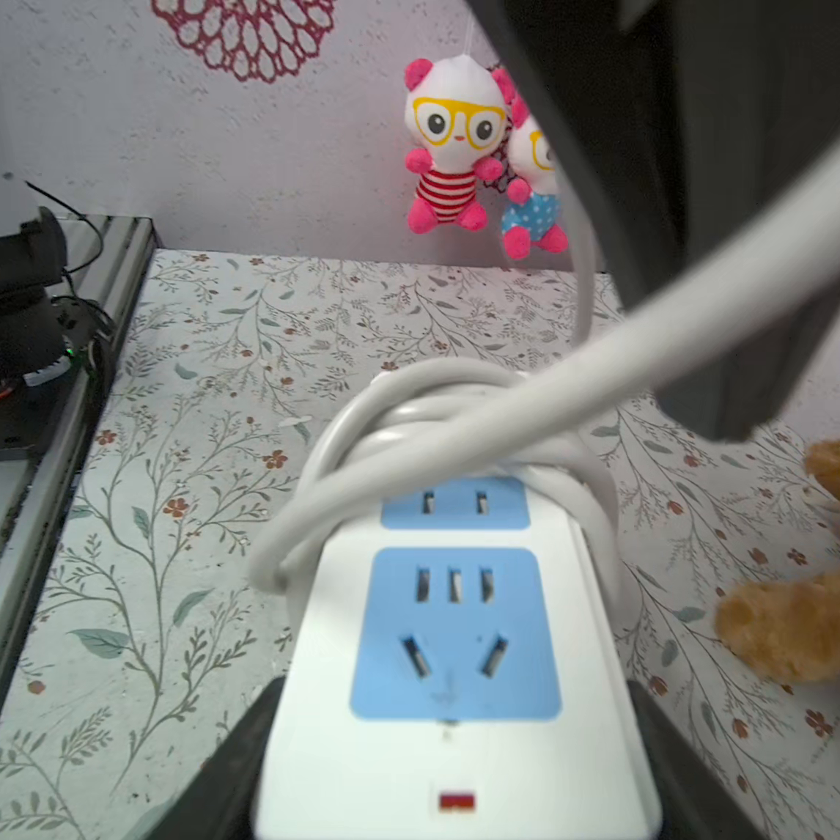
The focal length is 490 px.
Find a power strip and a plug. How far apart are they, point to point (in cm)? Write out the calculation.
Power strip: at (458, 759), depth ≈ 6.8 cm
Plug: at (429, 679), depth ≈ 7.6 cm
Difference across the image ≈ 0.8 cm
Depth difference = 7.6 − 6.8 = 0.8 cm
Straight-line distance = √(difference across the image² + depth difference²) = √(0.8² + 0.8²) = 1.1 cm
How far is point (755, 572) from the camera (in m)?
0.416
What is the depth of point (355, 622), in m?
0.083
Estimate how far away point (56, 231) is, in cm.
34.0
